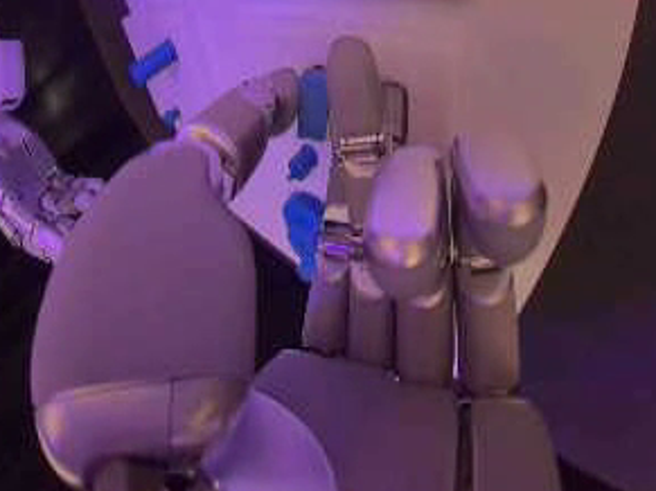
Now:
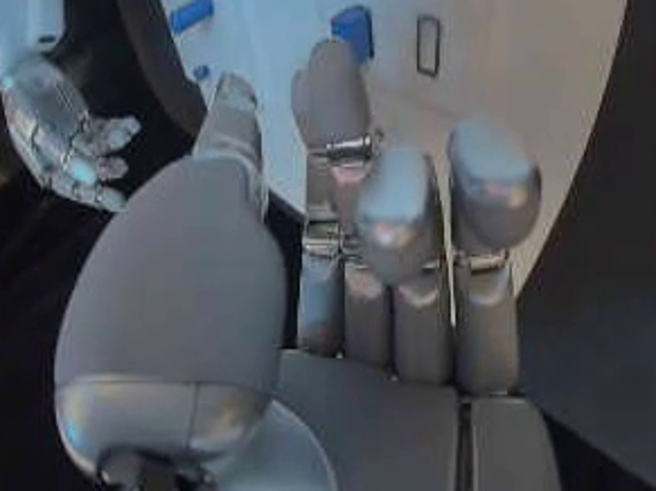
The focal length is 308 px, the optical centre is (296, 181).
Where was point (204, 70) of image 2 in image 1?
[175, 113]
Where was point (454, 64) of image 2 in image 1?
[422, 132]
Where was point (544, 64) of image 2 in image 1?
[524, 136]
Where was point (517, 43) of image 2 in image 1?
[494, 114]
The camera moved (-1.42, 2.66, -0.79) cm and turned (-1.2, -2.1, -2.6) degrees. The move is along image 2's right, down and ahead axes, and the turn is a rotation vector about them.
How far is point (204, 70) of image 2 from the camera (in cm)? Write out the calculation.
Match in image 1: (175, 113)
Lens distortion: too large to triangulate
Estimated depth ≈ 29.7 cm
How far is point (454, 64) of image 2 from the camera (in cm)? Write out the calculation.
Match in image 1: (422, 132)
Lens distortion: too large to triangulate
Estimated depth ≈ 12.5 cm
